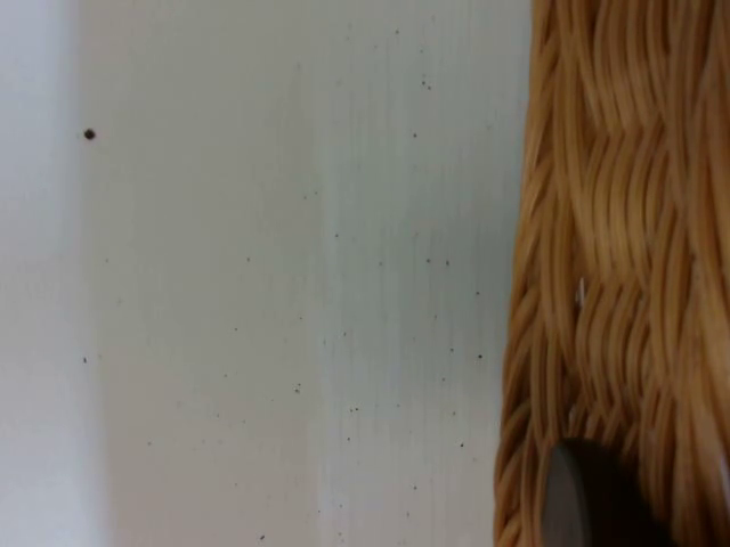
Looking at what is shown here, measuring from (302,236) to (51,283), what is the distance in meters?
0.06

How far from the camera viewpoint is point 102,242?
0.539 feet

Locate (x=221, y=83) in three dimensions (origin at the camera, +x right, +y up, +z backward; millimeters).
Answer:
(-36, 50, -174)

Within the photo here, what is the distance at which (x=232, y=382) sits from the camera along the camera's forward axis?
18.3 cm

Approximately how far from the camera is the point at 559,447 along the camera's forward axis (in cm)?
11.4

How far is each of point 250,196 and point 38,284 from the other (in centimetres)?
5.4

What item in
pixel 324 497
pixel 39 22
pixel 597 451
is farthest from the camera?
pixel 324 497

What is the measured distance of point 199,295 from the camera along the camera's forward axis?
17.6cm

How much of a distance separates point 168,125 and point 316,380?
0.08m

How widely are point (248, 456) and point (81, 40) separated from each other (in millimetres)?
109

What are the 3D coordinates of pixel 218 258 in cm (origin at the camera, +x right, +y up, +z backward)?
(-3.8, 0.7, -17.8)

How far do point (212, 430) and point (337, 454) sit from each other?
1.39 inches

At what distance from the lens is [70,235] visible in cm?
16.1

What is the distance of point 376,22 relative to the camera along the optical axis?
0.607 feet

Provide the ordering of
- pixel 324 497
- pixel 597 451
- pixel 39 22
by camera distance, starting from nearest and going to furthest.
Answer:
pixel 597 451 < pixel 39 22 < pixel 324 497

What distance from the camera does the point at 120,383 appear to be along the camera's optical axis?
16.9 cm

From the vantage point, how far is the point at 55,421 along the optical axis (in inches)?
6.44

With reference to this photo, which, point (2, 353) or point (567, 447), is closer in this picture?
point (567, 447)

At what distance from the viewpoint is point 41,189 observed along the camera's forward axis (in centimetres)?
15.8

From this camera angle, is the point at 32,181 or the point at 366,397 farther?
the point at 366,397

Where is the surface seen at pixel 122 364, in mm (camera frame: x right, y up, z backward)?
(-59, -19, -169)

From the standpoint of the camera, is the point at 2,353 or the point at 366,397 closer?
the point at 2,353

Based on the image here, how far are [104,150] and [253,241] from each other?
41 millimetres
